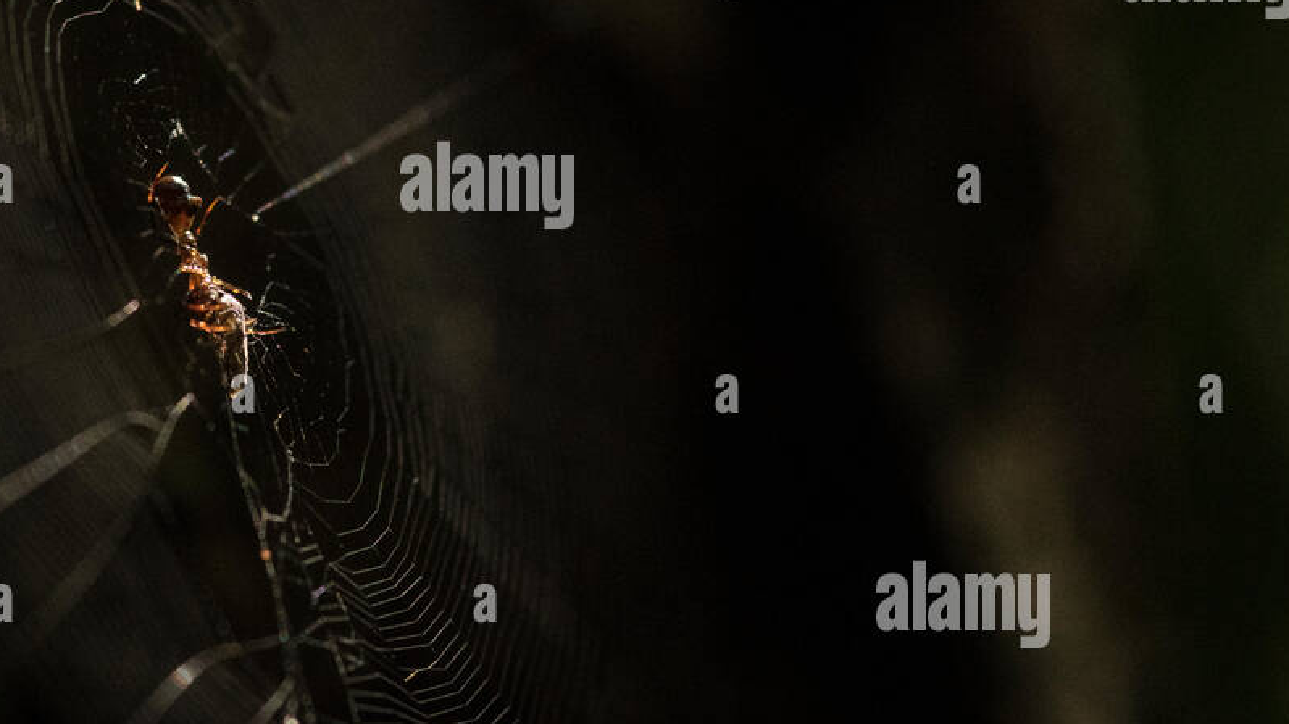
So how long's the spider at (196, 268)? Reply in plain English.
1.4 cm, roughly.
How far is the spider at (196, 268) from me, looking through this camera? Reply in plain English.
The spider at (196, 268) sits about 10.6 cm away.
